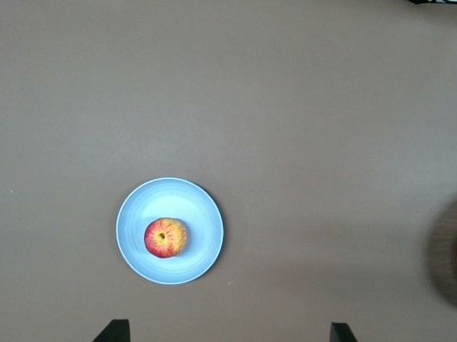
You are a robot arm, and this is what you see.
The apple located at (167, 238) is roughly 0.076 meters across.
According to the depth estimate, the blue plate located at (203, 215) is 0.643 meters from the camera.
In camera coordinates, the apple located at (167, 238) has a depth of 0.592 meters.
